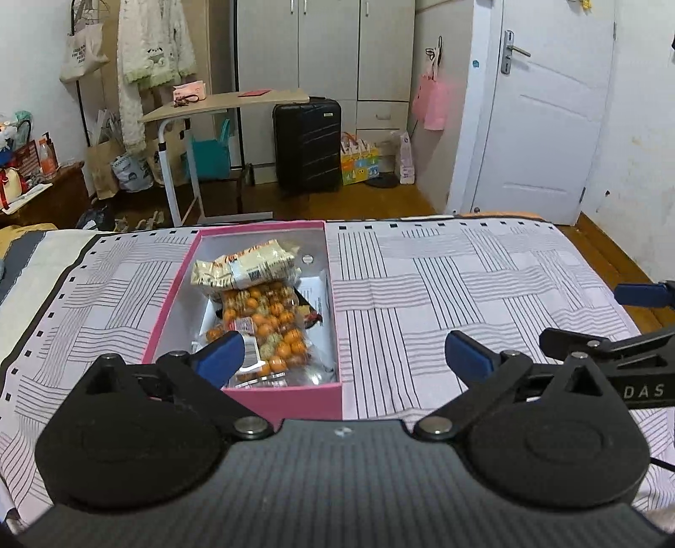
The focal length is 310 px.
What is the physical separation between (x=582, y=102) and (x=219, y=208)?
2.061 metres

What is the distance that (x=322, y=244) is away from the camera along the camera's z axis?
496mm

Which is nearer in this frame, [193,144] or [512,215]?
[512,215]

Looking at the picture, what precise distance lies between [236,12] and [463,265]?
1594 millimetres

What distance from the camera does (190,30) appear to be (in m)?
1.261

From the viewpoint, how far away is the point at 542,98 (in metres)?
1.173

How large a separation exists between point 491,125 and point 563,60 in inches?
23.39

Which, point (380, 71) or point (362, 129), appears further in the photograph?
point (362, 129)

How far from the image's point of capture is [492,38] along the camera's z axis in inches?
40.00

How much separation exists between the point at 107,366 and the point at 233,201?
1.654 metres

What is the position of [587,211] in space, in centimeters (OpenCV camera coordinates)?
(154.9, -30.8, 151.9)

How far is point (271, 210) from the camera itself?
64.13 inches

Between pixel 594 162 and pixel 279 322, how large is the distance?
201.0 centimetres

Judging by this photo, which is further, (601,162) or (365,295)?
(601,162)

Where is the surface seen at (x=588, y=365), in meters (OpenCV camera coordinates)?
(0.076, 0.032, 0.070)

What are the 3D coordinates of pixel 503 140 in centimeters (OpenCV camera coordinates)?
(79.6, -59.1, 132.1)

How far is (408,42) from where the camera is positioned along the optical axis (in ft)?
5.063

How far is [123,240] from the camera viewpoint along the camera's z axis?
62.6cm

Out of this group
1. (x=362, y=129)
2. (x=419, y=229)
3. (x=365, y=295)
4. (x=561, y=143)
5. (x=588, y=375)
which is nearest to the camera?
(x=588, y=375)

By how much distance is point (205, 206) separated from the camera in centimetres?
154.2

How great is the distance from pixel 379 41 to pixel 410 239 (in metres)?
1.523

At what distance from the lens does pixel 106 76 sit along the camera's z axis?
1.188 metres

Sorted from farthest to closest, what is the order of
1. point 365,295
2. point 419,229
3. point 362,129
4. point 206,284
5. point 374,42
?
1. point 362,129
2. point 374,42
3. point 419,229
4. point 365,295
5. point 206,284
